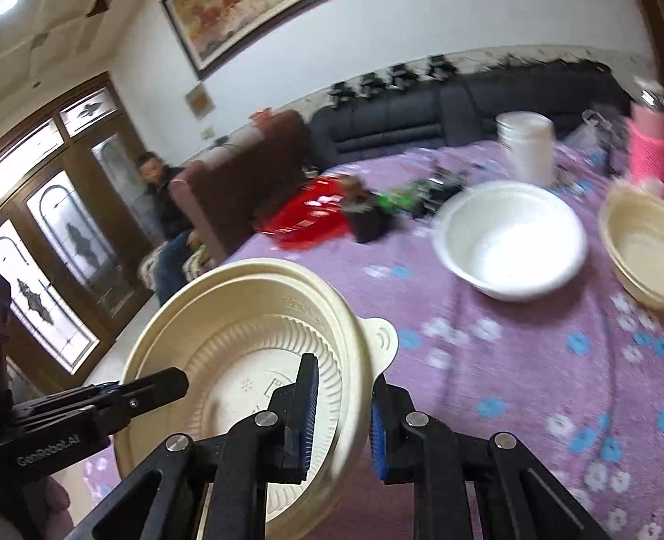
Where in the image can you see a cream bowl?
(655, 248)

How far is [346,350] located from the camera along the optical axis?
0.098 m

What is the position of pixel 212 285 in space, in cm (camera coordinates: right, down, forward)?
(-6.7, 0.8, 15.6)

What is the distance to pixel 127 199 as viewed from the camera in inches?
99.26

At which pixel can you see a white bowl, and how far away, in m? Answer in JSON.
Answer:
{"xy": [512, 243], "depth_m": 0.267}

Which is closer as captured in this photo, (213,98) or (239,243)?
(239,243)

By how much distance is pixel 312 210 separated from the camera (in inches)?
22.20

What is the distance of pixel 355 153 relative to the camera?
1483 millimetres

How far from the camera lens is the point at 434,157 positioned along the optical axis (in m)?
0.546

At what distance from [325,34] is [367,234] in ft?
5.287

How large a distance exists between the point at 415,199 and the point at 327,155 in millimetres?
1301

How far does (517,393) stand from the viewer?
6.74 inches

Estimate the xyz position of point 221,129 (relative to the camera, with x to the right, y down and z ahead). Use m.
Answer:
(-0.931, -1.196, 2.150)

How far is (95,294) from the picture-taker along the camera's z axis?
222.6cm

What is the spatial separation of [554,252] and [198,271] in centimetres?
175.3

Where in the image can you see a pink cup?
(650, 147)

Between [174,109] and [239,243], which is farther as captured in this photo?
[174,109]

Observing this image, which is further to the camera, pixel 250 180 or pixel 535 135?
pixel 250 180

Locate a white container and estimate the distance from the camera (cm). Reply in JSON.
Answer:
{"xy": [528, 145], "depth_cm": 30.0}

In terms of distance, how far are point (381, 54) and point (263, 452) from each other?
1.749 m

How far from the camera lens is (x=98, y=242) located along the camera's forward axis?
2.267 metres
